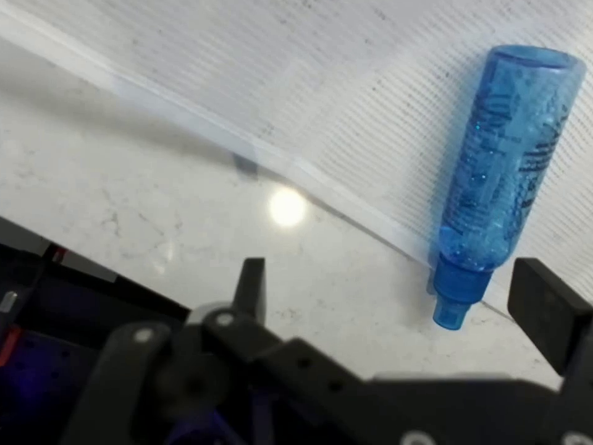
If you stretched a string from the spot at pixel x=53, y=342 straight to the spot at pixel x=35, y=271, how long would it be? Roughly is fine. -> About 73 millimeters.
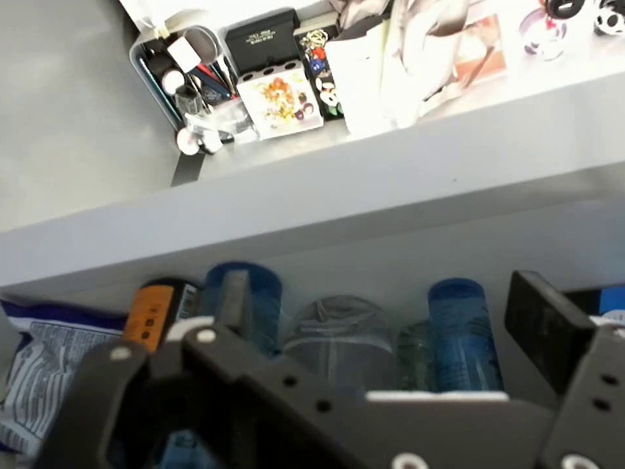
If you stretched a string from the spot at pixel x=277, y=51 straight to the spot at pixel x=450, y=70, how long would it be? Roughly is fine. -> About 249 millimeters.
